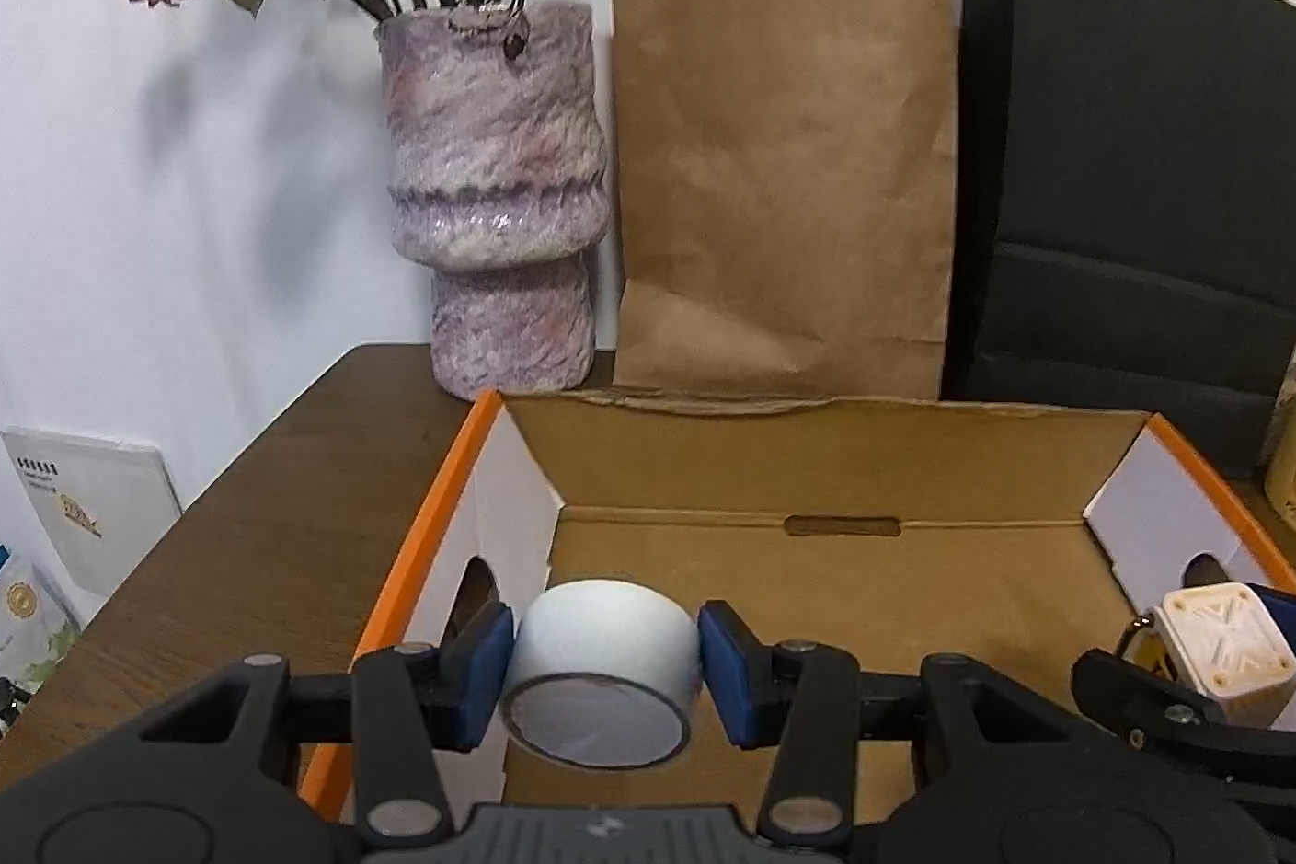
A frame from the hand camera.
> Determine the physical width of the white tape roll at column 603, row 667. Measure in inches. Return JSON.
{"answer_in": 1.5}
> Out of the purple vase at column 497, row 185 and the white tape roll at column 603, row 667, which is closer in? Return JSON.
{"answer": "white tape roll"}
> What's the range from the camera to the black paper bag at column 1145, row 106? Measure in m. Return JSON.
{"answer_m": 0.244}
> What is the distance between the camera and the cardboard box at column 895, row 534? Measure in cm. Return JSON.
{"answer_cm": 30.2}
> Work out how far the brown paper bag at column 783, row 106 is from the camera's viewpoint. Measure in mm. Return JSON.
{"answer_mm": 337}
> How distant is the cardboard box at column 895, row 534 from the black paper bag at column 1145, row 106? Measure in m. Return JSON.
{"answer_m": 0.272}
